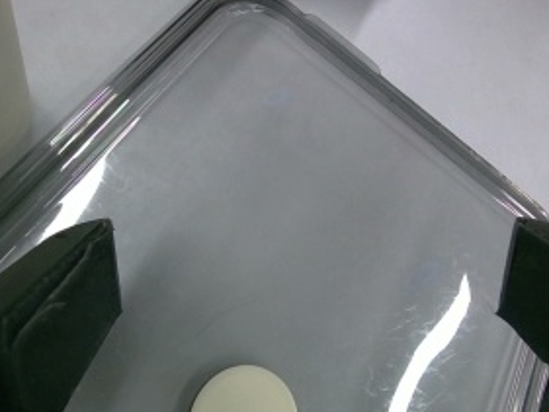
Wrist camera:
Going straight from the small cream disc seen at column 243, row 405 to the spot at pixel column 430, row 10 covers two hundred ten millimetres.
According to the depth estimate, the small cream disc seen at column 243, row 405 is one hundred thirty-one millimetres from the camera.
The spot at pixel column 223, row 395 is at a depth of one hundred thirty millimetres.
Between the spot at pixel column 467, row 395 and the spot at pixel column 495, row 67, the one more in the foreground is the spot at pixel column 467, row 395.
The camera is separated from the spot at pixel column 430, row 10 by two hundred twenty-three millimetres.
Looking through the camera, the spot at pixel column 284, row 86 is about one hundred seventy-six millimetres away.
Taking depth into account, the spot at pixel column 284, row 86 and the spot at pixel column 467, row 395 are one hundred forty-four millimetres apart.
